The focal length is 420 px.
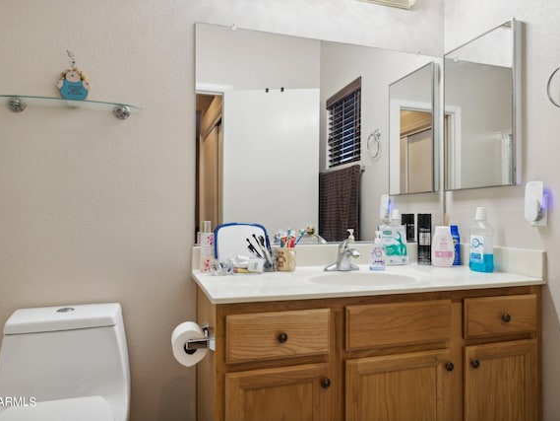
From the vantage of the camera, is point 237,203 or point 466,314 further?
point 237,203

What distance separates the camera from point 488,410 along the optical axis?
1.43 metres

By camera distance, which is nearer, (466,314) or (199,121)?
(466,314)

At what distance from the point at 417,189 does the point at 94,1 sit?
1.58 metres

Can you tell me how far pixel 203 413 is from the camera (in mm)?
1533

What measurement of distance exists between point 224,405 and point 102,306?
2.11 feet

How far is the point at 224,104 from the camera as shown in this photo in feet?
5.66

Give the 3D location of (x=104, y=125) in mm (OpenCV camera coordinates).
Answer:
(-665, -321, 1590)

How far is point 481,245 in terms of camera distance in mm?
1662

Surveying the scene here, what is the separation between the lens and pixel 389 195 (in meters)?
1.95

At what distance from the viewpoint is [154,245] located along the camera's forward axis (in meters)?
1.65

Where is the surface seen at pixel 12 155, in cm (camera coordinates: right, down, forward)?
(-96, -20, 150)

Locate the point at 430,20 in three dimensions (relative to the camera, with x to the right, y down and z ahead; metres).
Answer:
(0.74, -0.93, 2.04)

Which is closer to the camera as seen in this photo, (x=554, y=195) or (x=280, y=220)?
(x=554, y=195)

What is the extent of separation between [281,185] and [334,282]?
0.46m

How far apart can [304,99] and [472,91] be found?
2.41 ft

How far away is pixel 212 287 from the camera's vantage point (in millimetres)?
1325

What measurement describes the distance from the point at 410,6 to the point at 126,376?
2003 millimetres

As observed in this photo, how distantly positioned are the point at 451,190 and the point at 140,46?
150cm

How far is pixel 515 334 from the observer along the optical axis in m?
1.49

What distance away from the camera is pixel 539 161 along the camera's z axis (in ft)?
5.07
